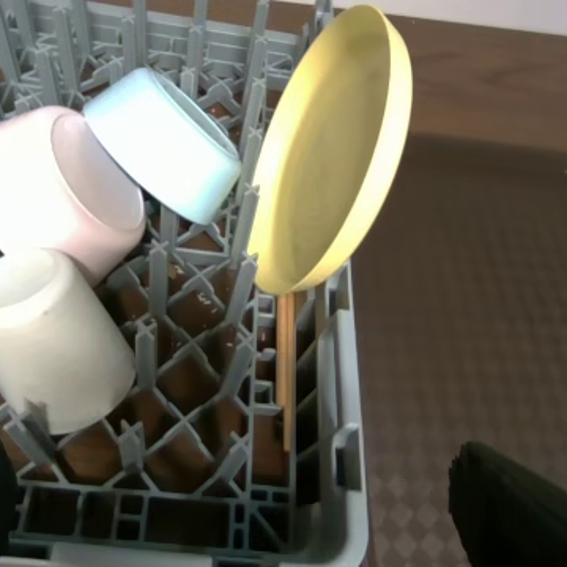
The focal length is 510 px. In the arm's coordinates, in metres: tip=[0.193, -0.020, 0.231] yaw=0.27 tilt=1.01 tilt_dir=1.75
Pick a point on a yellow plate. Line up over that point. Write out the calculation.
Yellow plate: pixel (334, 140)
Where the gripper would land: (172, 553)
Offset right in the image ≈ 0.089 m
Offset up in the image ≈ 0.246 m
Image right, in the arm's axes = (cos(yaw), sin(yaw)) = (cos(0.27), sin(0.27)) = (0.964, 0.267)
Image up, in the arm's axes = (-sin(yaw), cos(yaw)) = (-0.267, 0.964)
Move = offset right * image right + offset up * image up = 0.089 * (0.964, 0.267) + 0.246 * (-0.267, 0.964) = (0.020, 0.261) m
New position = tip + move = (0.193, -0.020) + (0.020, 0.261) = (0.213, 0.241) m
Distance to move = sqrt(0.020^2 + 0.261^2) = 0.262 m
Lined up before the move (within 0.02 m)? 0.262 >= 0.02, so no
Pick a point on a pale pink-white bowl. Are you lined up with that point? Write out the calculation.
Pale pink-white bowl: pixel (55, 197)
Where the gripper would land: (172, 553)
Offset right in the image ≈ -0.079 m
Offset up in the image ≈ 0.164 m
Image right, in the arm's axes = (cos(yaw), sin(yaw)) = (cos(0.27), sin(0.27)) = (0.964, 0.267)
Image up, in the arm's axes = (-sin(yaw), cos(yaw)) = (-0.267, 0.964)
Move = offset right * image right + offset up * image up = -0.079 * (0.964, 0.267) + 0.164 * (-0.267, 0.964) = (-0.120, 0.137) m
New position = tip + move = (0.193, -0.020) + (-0.120, 0.137) = (0.073, 0.117) m
Distance to move = sqrt((-0.120)^2 + 0.137^2) = 0.182 m
Lined up (within 0.02 m)? 0.182 >= 0.02, so no
